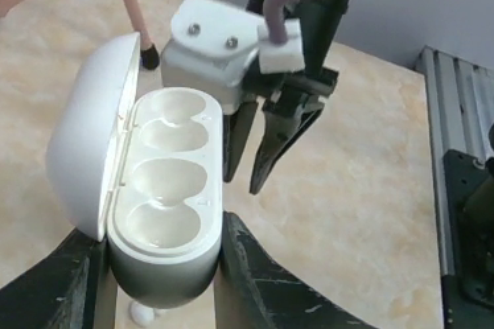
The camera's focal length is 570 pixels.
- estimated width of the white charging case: 3.9 centimetres
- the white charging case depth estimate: 13.4 centimetres
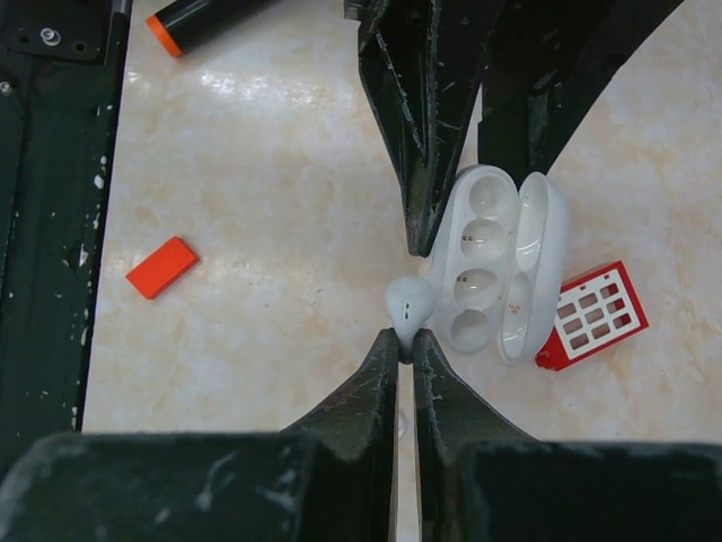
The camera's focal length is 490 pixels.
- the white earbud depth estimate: 14.0 centimetres
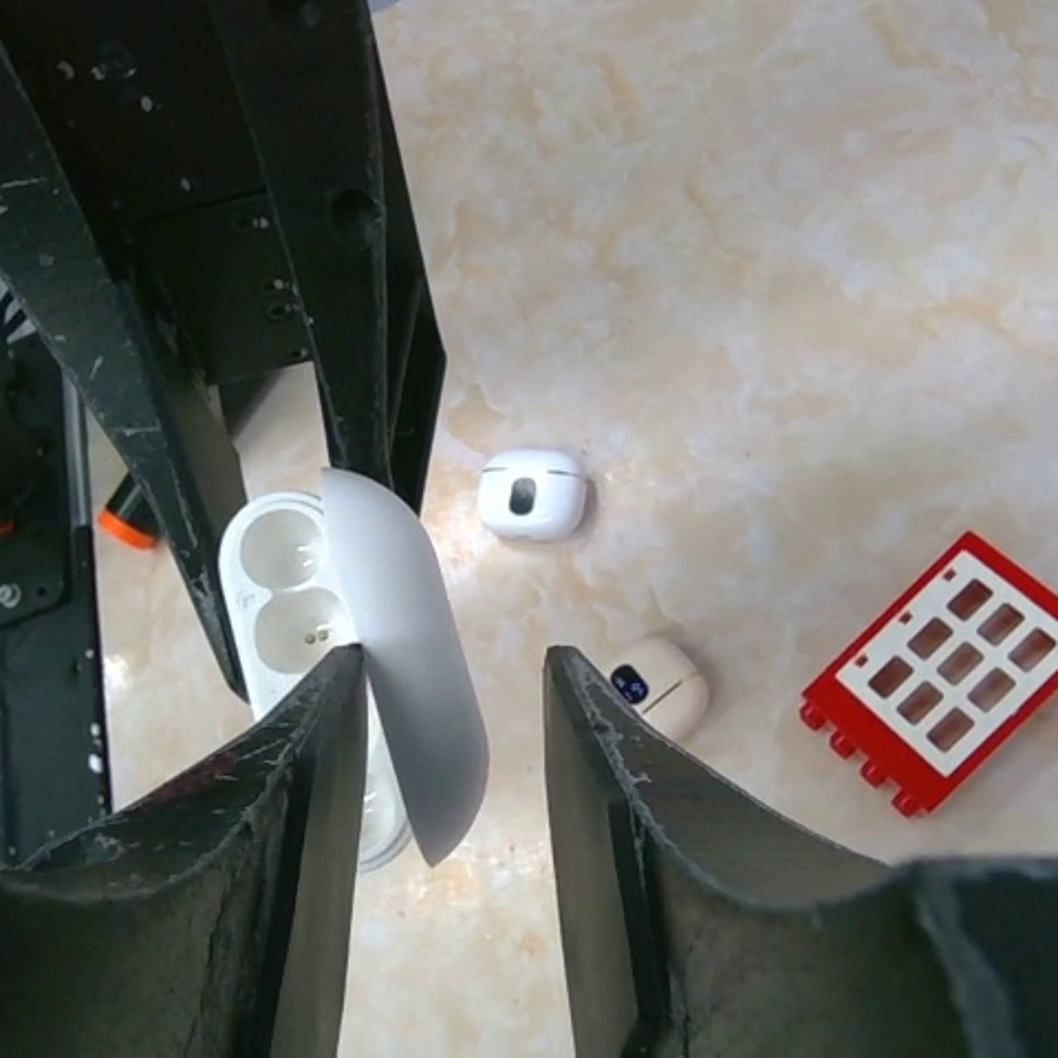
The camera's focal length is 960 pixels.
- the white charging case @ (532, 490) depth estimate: 46.1 centimetres
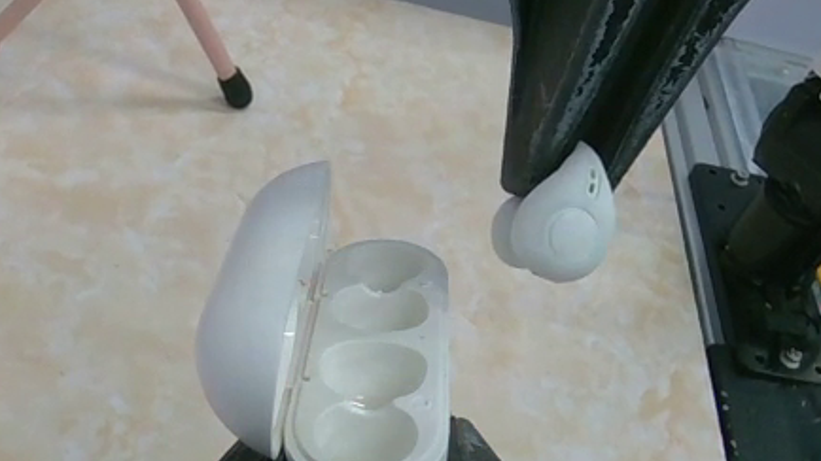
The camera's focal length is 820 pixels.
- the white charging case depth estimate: 13.4 centimetres
